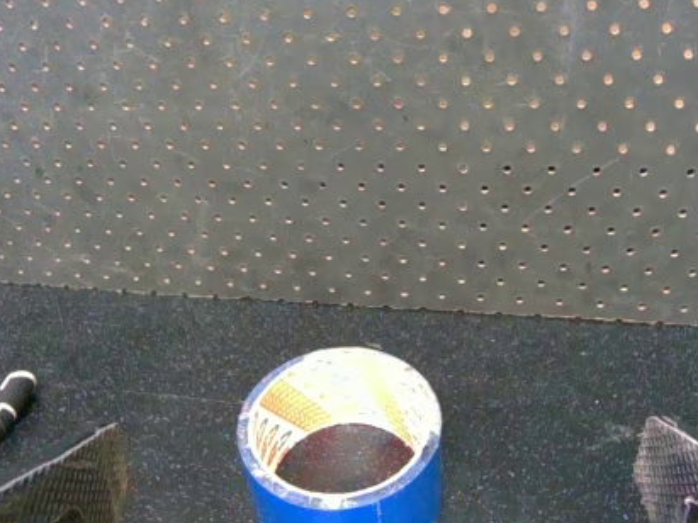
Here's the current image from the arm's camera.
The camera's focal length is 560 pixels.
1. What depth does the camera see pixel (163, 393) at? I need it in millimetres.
The depth of pixel (163, 393) is 341 mm.
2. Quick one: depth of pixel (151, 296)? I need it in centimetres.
The z-distance from the camera to pixel (151, 296) is 43.5 cm.
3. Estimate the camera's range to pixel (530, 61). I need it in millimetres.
Pixel (530, 61) appears at a camera distance of 296 mm.
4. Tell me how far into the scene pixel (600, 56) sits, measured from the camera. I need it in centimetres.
The distance from the camera to pixel (600, 56) is 28.5 cm.
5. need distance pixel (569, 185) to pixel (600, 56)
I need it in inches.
Between pixel (569, 185) and pixel (600, 56), the distance is 2.9 in.
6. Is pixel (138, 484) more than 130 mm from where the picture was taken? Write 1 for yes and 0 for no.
1
